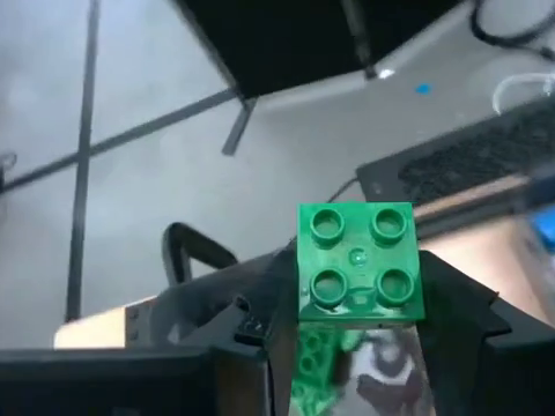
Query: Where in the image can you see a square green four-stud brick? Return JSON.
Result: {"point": [359, 260]}
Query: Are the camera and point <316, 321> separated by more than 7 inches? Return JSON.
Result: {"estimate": false}
